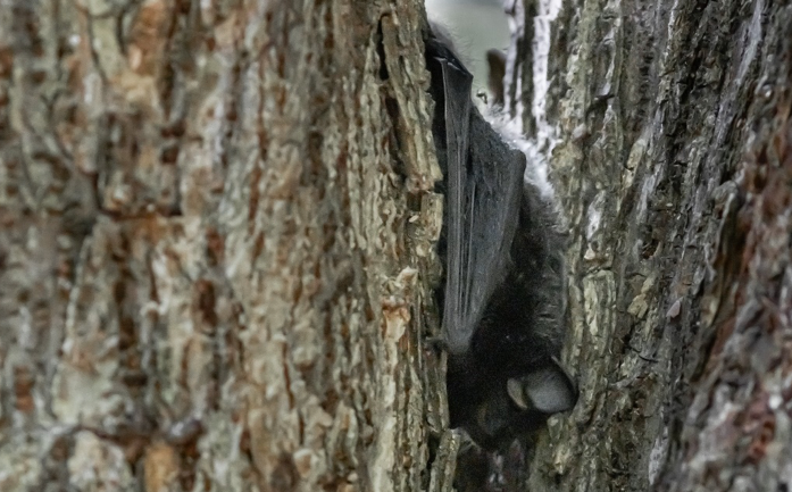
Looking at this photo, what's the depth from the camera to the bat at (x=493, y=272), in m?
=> ~0.222 metres
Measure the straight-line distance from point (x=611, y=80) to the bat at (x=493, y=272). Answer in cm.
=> ~4.4 centimetres
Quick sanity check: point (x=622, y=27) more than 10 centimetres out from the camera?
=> yes
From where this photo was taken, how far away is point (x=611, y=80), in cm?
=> ~22.7 centimetres
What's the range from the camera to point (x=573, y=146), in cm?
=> ~23.1 centimetres
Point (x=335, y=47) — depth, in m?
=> ~0.181 metres
